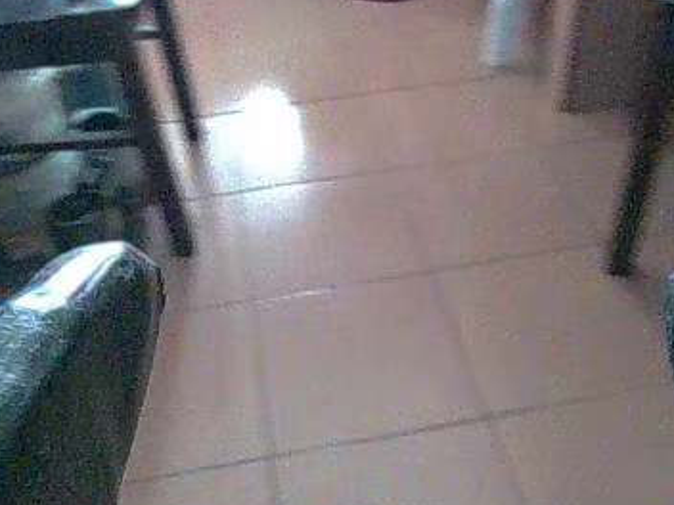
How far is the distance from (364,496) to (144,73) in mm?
611

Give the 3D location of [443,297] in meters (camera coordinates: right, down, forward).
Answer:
(0.153, 0.064, 1.125)

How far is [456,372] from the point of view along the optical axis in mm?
1023

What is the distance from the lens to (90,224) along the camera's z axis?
39.74 inches

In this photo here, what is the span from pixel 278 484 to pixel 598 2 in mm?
981

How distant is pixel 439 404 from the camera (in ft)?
3.245

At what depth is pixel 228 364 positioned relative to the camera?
1063mm

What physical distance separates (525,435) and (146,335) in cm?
91.1

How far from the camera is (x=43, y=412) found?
6.7 centimetres

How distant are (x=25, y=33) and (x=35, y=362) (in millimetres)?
981

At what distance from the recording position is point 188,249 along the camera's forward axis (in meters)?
1.223

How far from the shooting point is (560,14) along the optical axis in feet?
4.669

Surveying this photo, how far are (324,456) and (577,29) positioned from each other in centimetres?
89.4

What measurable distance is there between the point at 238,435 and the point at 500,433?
32.5 centimetres

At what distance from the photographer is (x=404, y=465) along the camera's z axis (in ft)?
3.051

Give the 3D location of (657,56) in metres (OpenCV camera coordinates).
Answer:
(0.386, -0.236, 0.930)

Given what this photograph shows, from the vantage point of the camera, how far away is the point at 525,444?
0.938 metres

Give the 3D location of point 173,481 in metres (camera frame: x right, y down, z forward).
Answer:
(-0.197, 0.275, 0.938)
